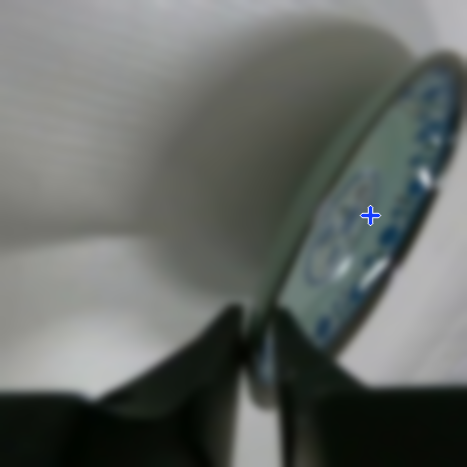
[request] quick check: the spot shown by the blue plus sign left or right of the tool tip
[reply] right
